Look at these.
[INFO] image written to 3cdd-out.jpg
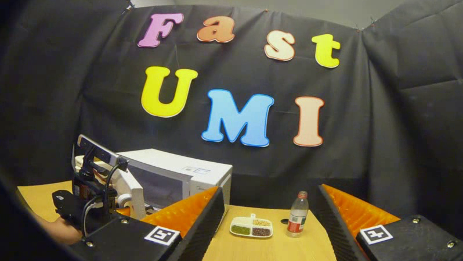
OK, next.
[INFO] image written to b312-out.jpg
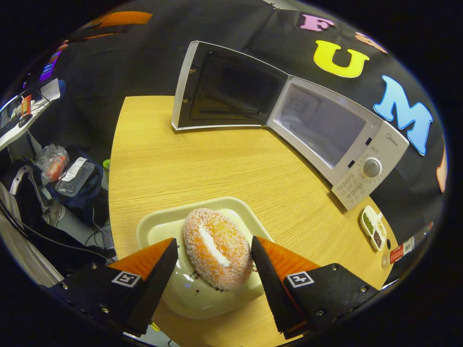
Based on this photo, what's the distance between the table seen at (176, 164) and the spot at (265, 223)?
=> Taking depth into account, the table seen at (176, 164) and the spot at (265, 223) are 184 mm apart.
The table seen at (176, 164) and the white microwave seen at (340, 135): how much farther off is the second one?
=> The depth of the white microwave seen at (340, 135) exceeds that of the table seen at (176, 164) by 83 mm.
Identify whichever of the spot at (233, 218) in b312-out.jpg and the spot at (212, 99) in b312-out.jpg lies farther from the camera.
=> Of the spot at (233, 218) in b312-out.jpg and the spot at (212, 99) in b312-out.jpg, the one with the larger depth is the spot at (212, 99) in b312-out.jpg.
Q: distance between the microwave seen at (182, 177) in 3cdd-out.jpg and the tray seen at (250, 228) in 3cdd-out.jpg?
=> distance from the microwave seen at (182, 177) in 3cdd-out.jpg to the tray seen at (250, 228) in 3cdd-out.jpg is roughly 333 mm
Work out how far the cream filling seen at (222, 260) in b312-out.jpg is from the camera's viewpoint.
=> From where the picture was taken, the cream filling seen at (222, 260) in b312-out.jpg is about 117 mm away.
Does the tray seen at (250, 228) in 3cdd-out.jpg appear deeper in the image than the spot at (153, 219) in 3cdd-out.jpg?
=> yes
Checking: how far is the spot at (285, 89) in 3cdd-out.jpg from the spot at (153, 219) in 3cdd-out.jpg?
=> The distance separating the spot at (285, 89) in 3cdd-out.jpg and the spot at (153, 219) in 3cdd-out.jpg is roughly 967 mm.
